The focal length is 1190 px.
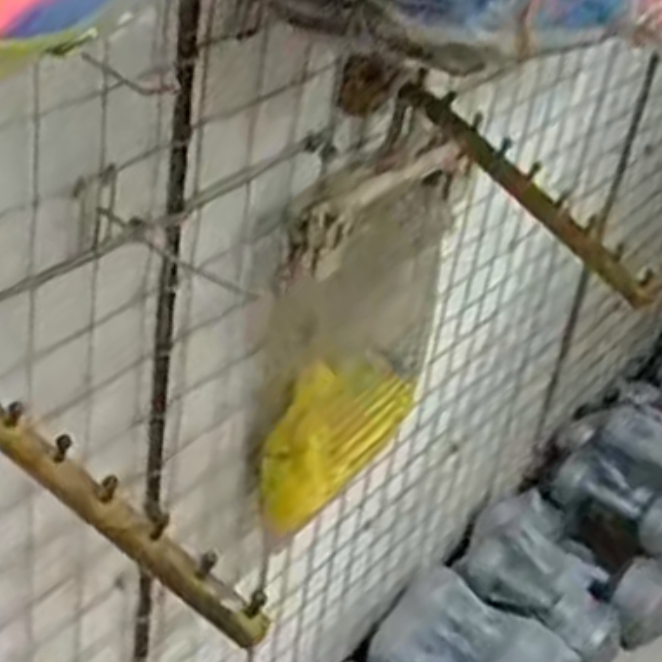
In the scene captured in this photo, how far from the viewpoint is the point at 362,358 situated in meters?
1.123

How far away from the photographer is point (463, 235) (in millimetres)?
1308

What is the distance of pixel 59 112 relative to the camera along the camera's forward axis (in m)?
0.691

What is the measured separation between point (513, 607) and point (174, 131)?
110.4 centimetres

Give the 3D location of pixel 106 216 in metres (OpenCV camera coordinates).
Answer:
(-0.147, -0.075, 0.775)

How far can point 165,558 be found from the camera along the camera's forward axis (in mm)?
547

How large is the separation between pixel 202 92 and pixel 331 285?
23.7 centimetres

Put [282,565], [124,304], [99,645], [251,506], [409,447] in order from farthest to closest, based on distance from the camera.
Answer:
[409,447]
[282,565]
[251,506]
[99,645]
[124,304]

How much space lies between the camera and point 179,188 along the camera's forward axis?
2.757 feet

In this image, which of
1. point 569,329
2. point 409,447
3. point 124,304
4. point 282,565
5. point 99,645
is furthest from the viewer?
point 569,329

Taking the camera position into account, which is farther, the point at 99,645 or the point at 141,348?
the point at 99,645

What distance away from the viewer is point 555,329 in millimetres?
1672

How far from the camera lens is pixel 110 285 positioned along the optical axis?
2.660 feet

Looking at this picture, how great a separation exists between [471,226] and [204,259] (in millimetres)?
480

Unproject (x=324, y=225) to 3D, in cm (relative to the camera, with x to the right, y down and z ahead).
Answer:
(-0.6, -8.2, 92.2)

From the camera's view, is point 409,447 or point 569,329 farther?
point 569,329

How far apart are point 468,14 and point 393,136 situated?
336 mm

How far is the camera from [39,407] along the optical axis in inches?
31.60

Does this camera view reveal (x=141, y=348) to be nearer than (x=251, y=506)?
Yes

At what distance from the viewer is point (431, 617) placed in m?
1.620

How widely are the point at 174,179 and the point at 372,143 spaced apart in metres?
0.254

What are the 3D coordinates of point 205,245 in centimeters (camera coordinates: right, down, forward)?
(-9.5, -6.5, 90.1)

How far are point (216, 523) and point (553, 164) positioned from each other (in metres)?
0.645
